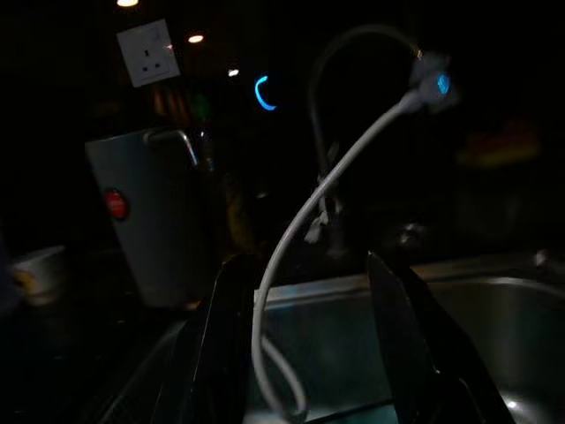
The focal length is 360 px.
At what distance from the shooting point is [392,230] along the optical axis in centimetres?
52.2

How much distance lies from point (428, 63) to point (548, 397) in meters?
0.379

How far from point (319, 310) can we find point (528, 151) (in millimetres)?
322

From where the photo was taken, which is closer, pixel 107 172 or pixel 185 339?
pixel 185 339

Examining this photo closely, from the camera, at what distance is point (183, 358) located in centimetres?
6.5

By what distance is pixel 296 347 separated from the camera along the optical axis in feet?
1.525

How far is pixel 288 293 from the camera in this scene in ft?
1.545

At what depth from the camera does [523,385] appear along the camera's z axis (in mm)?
405

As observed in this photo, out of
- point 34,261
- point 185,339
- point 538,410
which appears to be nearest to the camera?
point 185,339

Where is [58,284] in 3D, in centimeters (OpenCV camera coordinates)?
(-36.8, 12.6, 57.9)

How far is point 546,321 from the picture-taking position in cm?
37.9

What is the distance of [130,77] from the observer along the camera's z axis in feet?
1.754

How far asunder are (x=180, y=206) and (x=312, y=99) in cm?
21.9

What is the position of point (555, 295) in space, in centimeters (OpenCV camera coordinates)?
(28.6, 9.2, 37.1)

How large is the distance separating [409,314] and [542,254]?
0.444 m

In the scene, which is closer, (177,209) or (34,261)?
(177,209)

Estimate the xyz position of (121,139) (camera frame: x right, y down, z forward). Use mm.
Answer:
(-190, -81, 416)

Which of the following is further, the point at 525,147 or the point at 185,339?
the point at 525,147

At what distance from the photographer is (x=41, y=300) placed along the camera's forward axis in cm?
56.7

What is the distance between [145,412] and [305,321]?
210 mm

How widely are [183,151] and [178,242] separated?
0.118 m

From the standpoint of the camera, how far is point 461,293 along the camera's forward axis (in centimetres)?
42.4

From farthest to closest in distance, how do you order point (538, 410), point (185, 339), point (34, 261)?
point (34, 261), point (538, 410), point (185, 339)
